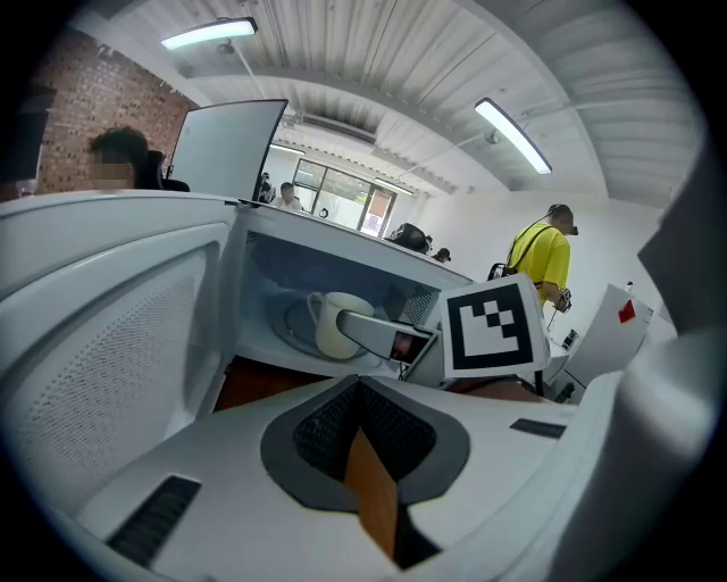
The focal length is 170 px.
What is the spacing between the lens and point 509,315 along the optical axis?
0.090 metres

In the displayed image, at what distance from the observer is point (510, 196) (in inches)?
95.57

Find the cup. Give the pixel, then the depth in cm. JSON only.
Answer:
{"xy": [326, 340], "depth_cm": 27.5}

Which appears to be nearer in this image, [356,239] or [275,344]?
[356,239]

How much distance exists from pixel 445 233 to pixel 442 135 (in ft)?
7.966

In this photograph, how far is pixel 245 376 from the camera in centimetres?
23.3

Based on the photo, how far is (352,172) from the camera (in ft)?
14.427

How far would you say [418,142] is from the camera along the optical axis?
268.9cm

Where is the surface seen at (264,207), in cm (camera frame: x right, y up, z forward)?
(-11.2, 9.3, 17.4)

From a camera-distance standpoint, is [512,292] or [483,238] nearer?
[512,292]

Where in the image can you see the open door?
(102, 352)

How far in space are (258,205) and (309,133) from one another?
4.280 meters

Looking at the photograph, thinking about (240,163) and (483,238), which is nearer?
(240,163)

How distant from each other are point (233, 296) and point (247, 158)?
128.5 cm

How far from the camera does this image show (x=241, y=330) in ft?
0.835

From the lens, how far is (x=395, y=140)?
290.3 cm

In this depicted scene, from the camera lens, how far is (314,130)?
2631 mm

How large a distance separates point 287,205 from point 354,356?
2.971 metres

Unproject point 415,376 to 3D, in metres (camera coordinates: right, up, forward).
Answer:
(0.043, -0.071, 0.123)
